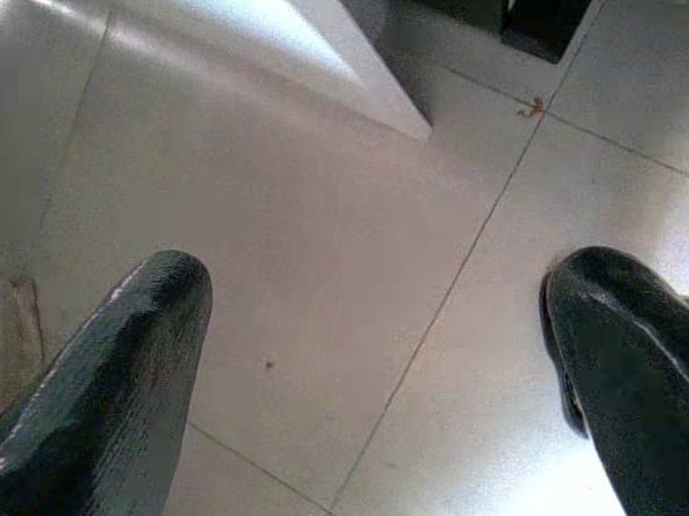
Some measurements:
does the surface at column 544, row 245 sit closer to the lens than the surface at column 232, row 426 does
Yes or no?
Yes.
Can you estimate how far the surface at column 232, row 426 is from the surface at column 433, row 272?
Around 364 millimeters.
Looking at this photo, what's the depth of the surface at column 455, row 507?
Around 687 millimeters.
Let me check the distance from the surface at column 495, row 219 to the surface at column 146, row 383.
Around 620 millimeters.
